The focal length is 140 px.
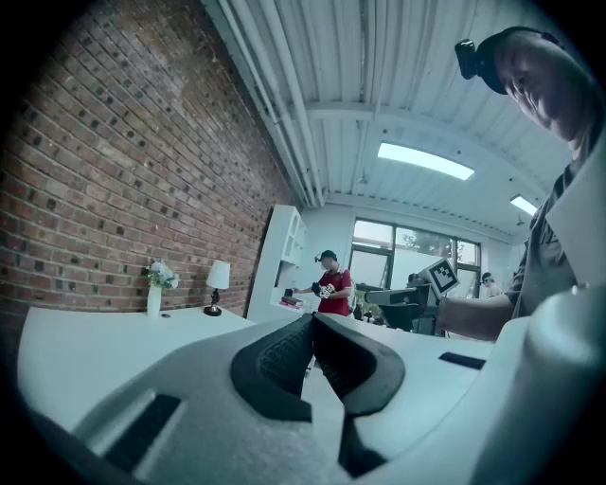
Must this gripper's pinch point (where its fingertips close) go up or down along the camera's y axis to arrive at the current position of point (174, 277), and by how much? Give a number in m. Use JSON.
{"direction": "down", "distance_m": 0.124}

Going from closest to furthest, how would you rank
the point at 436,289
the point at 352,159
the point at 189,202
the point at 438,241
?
the point at 436,289, the point at 189,202, the point at 352,159, the point at 438,241

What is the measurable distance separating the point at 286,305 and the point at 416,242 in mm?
3071

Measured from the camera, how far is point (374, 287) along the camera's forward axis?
9.070ft

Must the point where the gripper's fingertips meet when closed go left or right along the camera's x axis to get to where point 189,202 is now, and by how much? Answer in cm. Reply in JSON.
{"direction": "left", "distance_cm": 74.8}

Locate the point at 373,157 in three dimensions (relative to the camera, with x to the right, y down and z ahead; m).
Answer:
(0.963, -1.233, 1.752)

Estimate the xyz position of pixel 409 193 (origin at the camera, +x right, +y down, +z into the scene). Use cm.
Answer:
(195.7, -95.2, 228.2)

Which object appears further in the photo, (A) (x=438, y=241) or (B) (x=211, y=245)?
(A) (x=438, y=241)

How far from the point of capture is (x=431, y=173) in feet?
5.39

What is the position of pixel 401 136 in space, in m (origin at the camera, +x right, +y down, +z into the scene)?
(1.141, -1.277, 1.276)

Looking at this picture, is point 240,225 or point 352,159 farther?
point 352,159

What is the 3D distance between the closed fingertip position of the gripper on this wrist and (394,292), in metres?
0.21

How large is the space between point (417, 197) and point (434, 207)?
1.949ft

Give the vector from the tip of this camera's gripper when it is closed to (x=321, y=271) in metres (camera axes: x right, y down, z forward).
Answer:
(0.286, 0.472, 2.569)

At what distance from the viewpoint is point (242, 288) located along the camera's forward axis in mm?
1484

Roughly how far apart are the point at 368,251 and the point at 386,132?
2.22 m

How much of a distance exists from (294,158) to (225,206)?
3.856ft

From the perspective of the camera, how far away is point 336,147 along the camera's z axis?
177.2 centimetres

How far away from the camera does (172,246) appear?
0.69 metres

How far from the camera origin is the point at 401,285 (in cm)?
263.2

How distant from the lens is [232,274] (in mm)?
1288

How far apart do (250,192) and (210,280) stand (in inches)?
35.49

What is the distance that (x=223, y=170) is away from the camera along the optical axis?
94.7 centimetres

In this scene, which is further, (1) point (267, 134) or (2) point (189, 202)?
(1) point (267, 134)

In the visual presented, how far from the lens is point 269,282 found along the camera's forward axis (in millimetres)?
1535

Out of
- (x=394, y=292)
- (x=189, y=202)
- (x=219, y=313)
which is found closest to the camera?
(x=394, y=292)

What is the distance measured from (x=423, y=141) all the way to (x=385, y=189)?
48.24 inches
